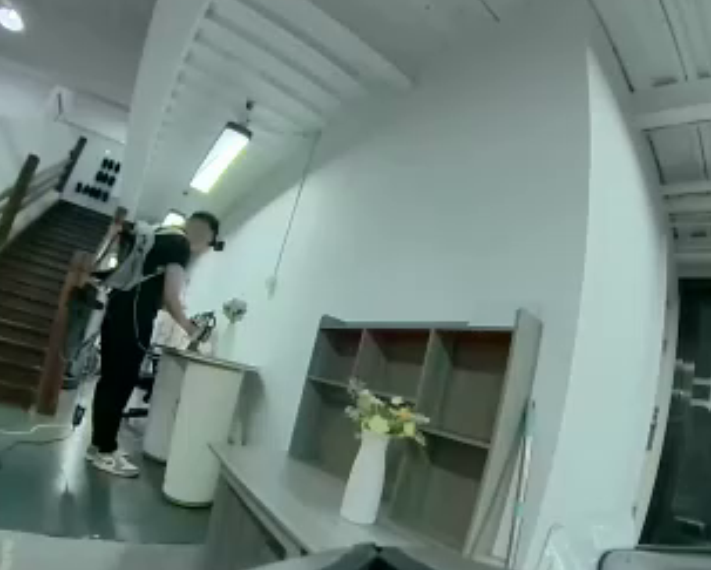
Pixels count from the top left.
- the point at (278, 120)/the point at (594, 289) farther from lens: The point at (278, 120)
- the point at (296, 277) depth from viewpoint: 2.09 m
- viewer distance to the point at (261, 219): 3.07 m
